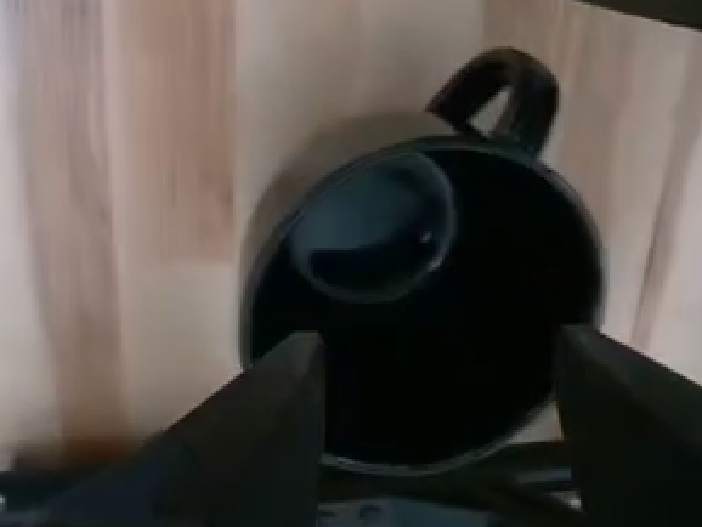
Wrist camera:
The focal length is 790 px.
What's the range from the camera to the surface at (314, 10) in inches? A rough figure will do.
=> 11 in
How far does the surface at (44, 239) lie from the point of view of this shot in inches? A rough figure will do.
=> 11 in
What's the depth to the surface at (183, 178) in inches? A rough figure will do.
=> 11 in
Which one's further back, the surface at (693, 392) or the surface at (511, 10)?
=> The surface at (511, 10)
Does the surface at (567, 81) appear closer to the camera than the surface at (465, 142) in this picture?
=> No
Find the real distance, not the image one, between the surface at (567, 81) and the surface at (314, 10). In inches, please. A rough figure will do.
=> 4 in
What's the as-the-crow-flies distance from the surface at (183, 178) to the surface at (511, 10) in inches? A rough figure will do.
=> 5 in
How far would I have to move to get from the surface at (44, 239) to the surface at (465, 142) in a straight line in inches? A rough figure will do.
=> 6 in
